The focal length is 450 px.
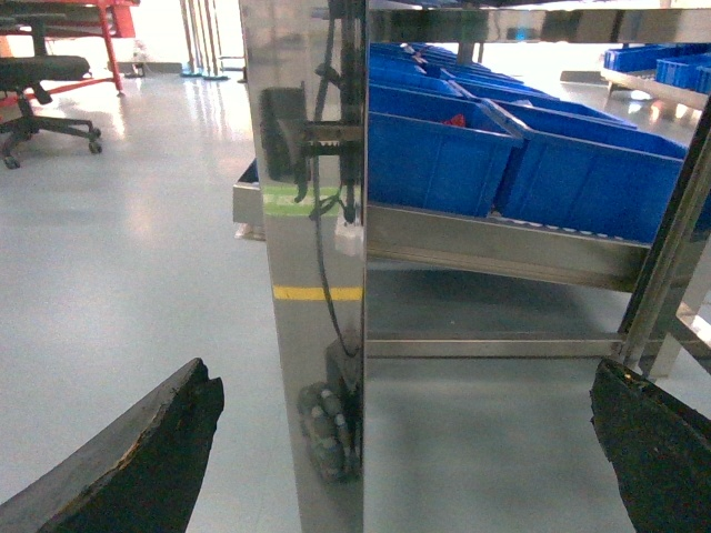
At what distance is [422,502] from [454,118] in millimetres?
829

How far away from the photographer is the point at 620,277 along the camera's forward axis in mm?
901

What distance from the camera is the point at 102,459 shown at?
0.068 metres

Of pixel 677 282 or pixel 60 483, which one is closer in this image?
pixel 60 483

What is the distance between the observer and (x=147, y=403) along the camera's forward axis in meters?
0.079

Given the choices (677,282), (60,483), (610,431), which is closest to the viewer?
(60,483)

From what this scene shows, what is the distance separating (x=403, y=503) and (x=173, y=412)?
0.701 meters

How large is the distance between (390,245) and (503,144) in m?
0.277

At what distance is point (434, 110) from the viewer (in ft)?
3.567

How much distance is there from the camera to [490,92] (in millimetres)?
1481

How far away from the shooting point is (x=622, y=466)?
0.091 metres

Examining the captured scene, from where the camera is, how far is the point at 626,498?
9.1 centimetres

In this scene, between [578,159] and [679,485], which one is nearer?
[679,485]

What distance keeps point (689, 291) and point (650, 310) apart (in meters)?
0.083

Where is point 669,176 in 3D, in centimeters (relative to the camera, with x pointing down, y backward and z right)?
(-19.4, -85.1, 58.7)

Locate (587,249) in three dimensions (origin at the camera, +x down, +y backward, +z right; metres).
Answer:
(-0.054, -0.870, 0.437)

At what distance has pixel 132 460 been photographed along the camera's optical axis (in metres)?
0.068

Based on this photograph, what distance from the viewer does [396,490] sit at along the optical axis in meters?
0.711

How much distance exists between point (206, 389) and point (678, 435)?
0.088m

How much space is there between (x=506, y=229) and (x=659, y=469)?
80.8 centimetres

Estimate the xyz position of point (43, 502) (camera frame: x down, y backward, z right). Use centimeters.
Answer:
(3.1, -6.1, -4.3)

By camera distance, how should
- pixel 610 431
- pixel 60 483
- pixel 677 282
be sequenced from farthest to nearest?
pixel 677 282 > pixel 610 431 > pixel 60 483

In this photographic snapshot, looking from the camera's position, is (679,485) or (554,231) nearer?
(679,485)
